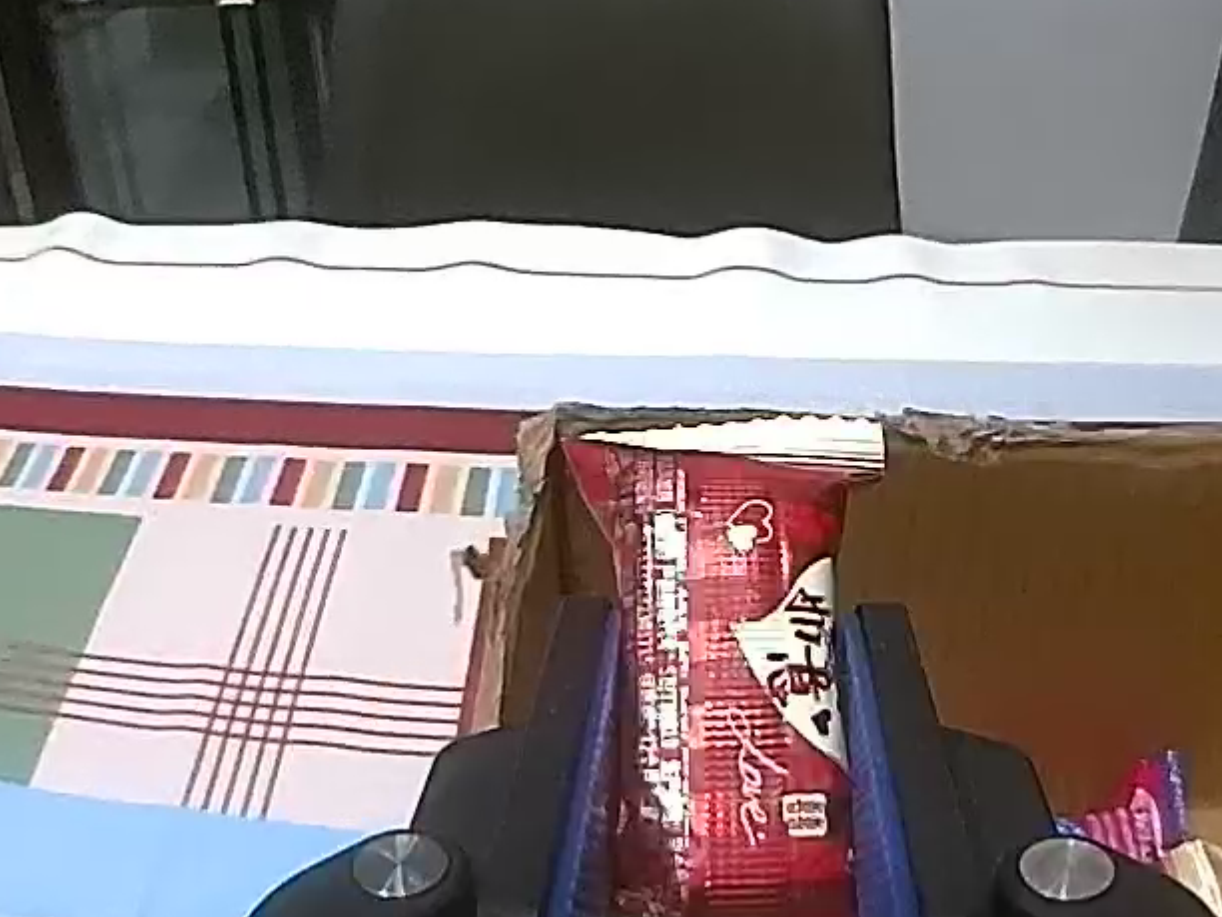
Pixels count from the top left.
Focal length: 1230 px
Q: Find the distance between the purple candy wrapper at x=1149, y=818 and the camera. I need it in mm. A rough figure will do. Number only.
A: 291
